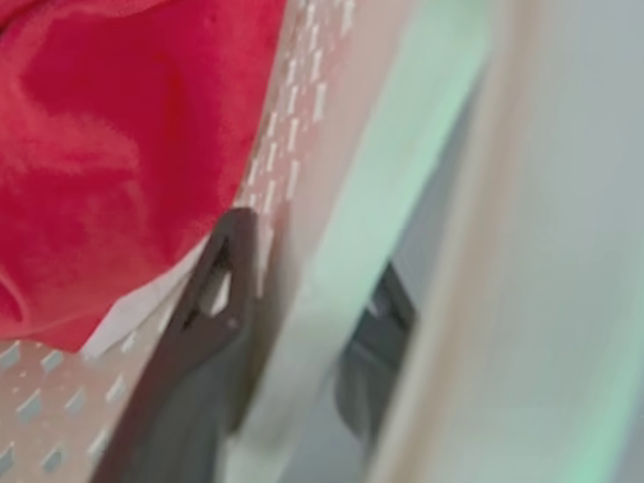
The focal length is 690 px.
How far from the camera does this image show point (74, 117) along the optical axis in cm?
14.8

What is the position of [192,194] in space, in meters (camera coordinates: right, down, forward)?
(-0.031, -0.011, 0.162)

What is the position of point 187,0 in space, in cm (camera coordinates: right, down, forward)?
(-3.1, -5.5, 15.1)

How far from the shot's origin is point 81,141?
150 mm

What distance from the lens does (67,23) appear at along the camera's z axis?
0.477 ft

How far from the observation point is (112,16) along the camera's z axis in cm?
14.9

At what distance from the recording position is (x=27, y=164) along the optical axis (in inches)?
5.92

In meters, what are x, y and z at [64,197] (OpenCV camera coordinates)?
(-0.059, -0.010, 0.154)

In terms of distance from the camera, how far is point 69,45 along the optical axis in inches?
5.76

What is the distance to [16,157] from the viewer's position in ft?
0.491

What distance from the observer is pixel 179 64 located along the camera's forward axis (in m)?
0.155

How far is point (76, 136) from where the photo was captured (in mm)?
149
